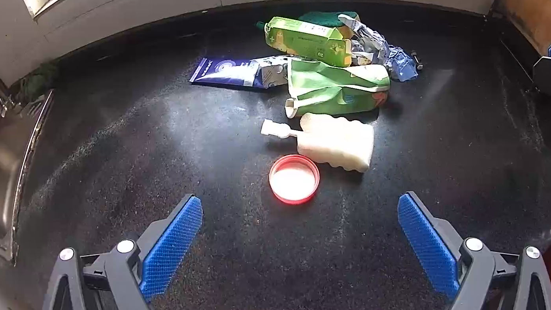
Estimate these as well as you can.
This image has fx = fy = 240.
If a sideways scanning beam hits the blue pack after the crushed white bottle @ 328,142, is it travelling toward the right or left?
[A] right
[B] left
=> B
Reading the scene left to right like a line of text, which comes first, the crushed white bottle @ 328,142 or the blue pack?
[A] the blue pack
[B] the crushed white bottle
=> A
